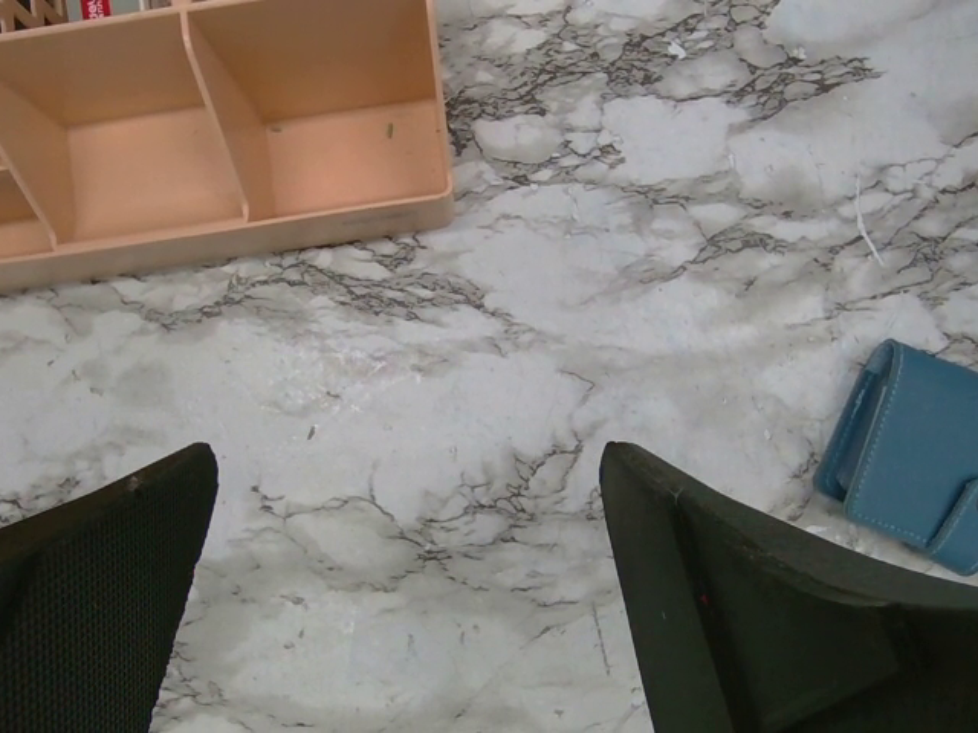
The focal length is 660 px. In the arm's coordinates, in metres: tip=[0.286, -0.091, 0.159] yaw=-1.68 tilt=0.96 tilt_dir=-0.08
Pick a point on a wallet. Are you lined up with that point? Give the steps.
Wallet: at (949, 469)
Where the gripper would land, going straight down: (435, 444)
Gap right in the picture ≈ 0.210 m
Gap up in the picture ≈ -0.011 m
Picture right, in the arm's axes = (cos(yaw), sin(yaw)) = (cos(-1.68), sin(-1.68)) = (-0.109, -0.994)
Picture up, in the arm's axes = (-sin(yaw), cos(yaw)) = (0.994, -0.109)
Move = gap right × picture right + gap up × picture up = 0.210 × (-0.109, -0.994) + (-0.011) × (0.994, -0.109) = (-0.034, -0.208) m
Target = tip + move = (0.286, -0.091) + (-0.034, -0.208) = (0.252, -0.299) m
Length of the move = √((-0.034)² + (-0.208)²) = 0.211 m
Lined up (within 0.02 m)? 0.211 ≥ 0.02, so no
